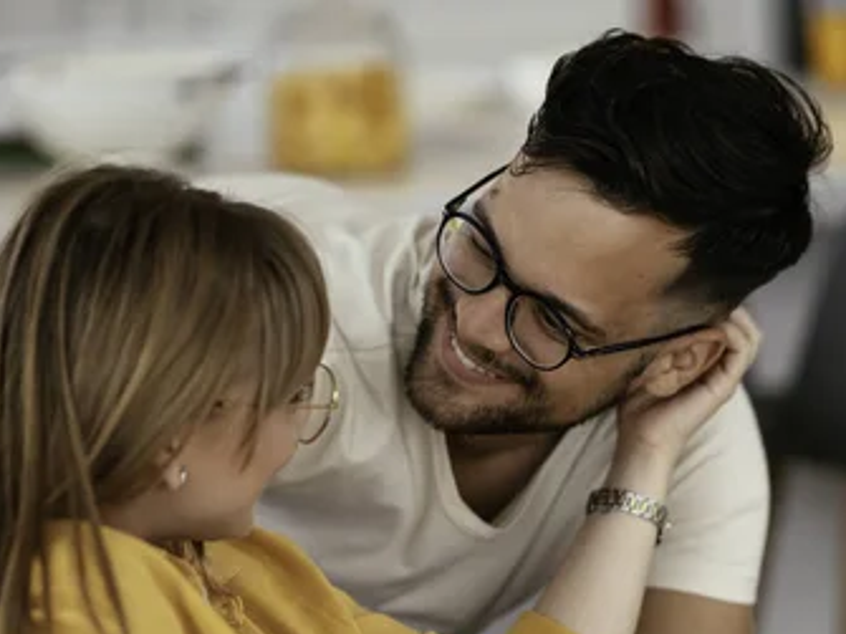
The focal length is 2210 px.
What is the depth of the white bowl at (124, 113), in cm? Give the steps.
Opposite edges: (7, 72), (238, 71)
Actual size ≈ 31.7 cm
Size in the image = sqrt((238 - 7)^2 + (72 - 71)^2) = 231 px
Depth = focal length * actual size / size in the image = 2210 * 31.7 / 231 = 303.3 cm
